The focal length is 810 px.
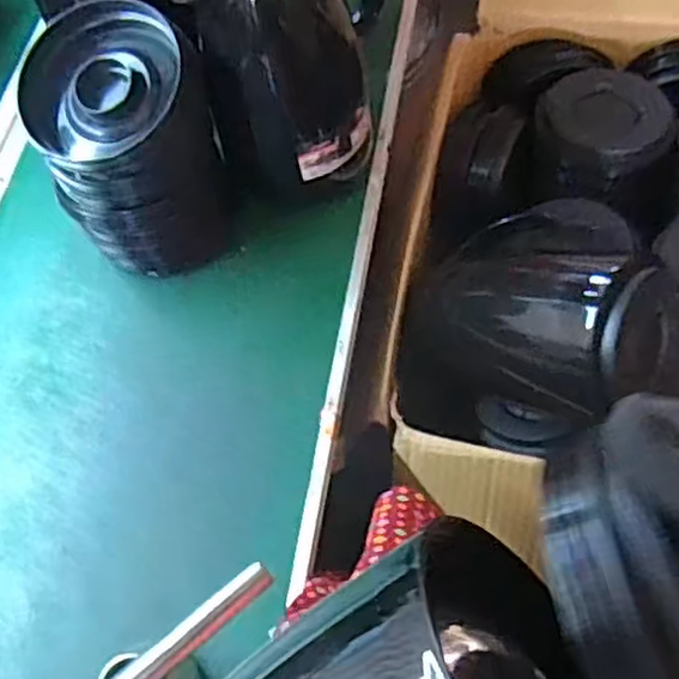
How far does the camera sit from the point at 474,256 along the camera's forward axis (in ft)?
2.296

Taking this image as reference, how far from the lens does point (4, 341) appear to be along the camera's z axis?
2.121ft

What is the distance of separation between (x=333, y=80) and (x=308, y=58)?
0.029 metres

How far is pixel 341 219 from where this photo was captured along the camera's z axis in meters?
0.659

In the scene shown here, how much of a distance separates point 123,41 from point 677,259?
46.3 centimetres

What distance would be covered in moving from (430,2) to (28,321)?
0.916 m

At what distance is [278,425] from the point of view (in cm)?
58.8

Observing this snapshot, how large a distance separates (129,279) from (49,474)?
171 mm

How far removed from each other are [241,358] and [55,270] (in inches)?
7.26

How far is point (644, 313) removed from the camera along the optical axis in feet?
1.924

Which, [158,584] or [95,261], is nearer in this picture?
[158,584]

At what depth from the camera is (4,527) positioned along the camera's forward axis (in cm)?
57.4

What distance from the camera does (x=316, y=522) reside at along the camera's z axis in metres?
0.552

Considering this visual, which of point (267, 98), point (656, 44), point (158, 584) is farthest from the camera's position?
point (656, 44)

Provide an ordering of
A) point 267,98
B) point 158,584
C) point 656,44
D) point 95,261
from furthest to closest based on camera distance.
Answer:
point 656,44 → point 95,261 → point 267,98 → point 158,584

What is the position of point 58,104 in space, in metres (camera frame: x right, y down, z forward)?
(-0.197, -0.164, 0.561)

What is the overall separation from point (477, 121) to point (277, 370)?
0.337 metres

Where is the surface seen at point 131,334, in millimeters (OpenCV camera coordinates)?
(-166, -4, 642)

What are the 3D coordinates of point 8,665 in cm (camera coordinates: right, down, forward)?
(-21.9, 21.5, 53.3)

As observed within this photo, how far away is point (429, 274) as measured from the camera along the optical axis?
70.5 centimetres

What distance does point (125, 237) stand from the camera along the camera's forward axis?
62.3 centimetres

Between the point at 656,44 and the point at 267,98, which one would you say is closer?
the point at 267,98

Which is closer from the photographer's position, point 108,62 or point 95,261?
point 108,62
